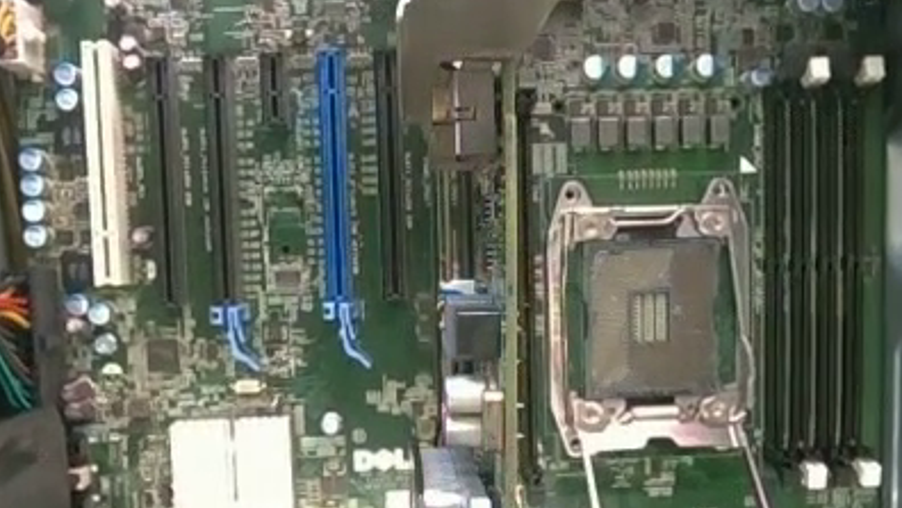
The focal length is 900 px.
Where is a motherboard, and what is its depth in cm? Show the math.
Pixel: (269, 254)
Opposite edges: (67, 290), (878, 266)
Apparent size = sqrt((878 - 67)^2 + (290 - 266)^2) = 811 px
Actual size: about 30.7 cm
Distance = focal length * actual size / apparent size = 900 * 30.7 / 811 = 34.1 cm
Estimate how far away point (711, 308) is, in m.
0.342
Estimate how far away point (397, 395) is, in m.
0.342
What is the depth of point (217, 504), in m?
0.338
